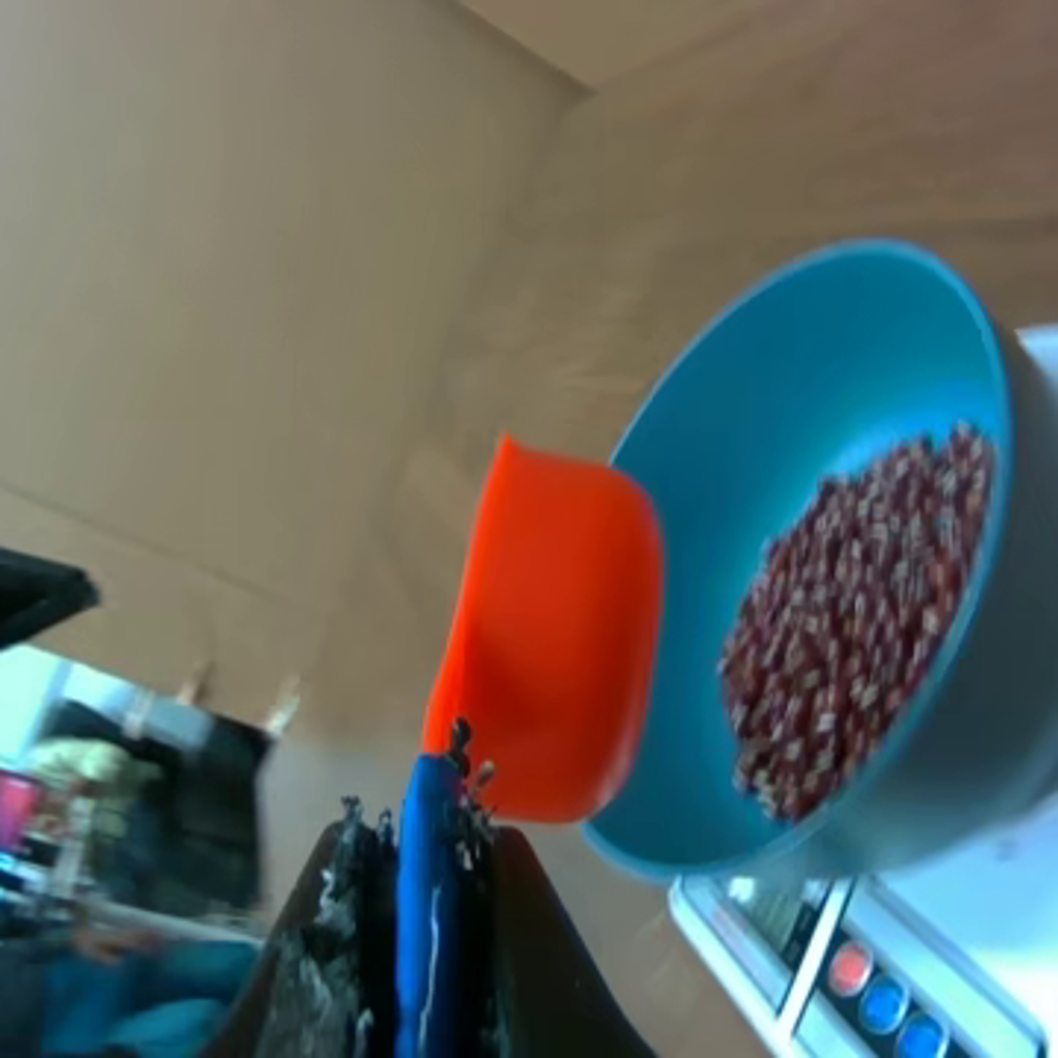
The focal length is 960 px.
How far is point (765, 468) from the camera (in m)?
0.32
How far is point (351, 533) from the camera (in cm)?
106.0
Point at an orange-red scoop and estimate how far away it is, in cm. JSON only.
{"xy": [545, 674], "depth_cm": 13.0}
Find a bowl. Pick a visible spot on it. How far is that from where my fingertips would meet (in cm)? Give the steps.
Where the fingertips would meet: pixel (455, 874), depth ≈ 9.5 cm
Bowl: pixel (859, 357), depth ≈ 27.8 cm
Ahead = object depth − fingertip depth = 27.8 − 9.5 = 18.3 cm
Right of the fingertips ≈ 11.8 cm
Down from the fingertips ≈ -8.4 cm
Total distance = √(ahead² + right² + down²) = √(18.3² + 11.8² + (-8.4)²) = 23.3 cm
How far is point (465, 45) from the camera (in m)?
0.93
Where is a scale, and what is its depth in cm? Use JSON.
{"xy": [997, 953], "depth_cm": 22.2}
